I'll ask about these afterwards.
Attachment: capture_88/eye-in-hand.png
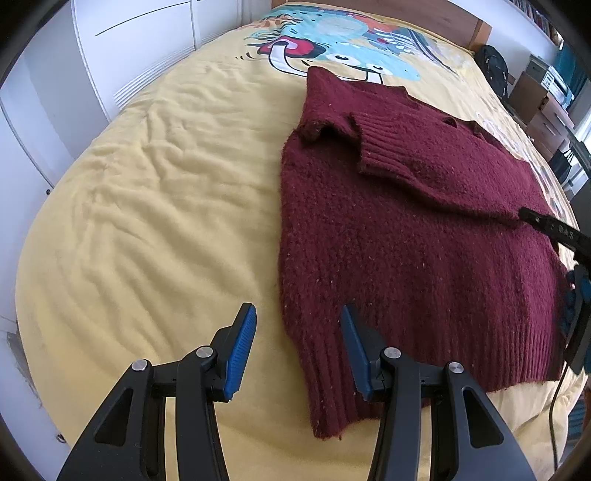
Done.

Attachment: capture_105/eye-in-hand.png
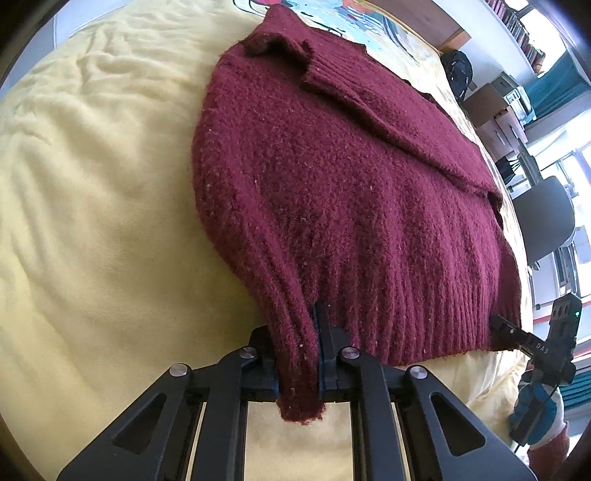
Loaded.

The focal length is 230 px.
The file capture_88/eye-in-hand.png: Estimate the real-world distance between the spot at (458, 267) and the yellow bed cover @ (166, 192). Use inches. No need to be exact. roughly 12 inches
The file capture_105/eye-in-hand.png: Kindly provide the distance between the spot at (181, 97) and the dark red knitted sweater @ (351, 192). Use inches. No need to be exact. It's about 6 inches.
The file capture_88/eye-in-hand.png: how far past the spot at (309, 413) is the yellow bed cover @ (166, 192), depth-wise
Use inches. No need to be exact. Depth difference is 3 inches.
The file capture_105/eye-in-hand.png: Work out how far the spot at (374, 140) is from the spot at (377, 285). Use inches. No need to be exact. Straight line: 5 inches.
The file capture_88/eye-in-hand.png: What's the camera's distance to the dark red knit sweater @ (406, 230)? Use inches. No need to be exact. Depth: 7 inches.
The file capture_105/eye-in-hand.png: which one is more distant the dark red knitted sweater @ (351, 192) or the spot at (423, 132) The spot at (423, 132) is the more distant one.
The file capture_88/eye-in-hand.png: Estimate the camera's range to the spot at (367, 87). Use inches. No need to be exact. Maybe 12 inches.
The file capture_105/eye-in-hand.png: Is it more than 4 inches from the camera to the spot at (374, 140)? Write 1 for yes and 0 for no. 1
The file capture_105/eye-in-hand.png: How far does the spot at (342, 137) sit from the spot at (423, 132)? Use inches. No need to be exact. It's about 5 inches.
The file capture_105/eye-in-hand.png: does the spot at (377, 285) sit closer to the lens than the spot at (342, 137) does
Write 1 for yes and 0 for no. 1
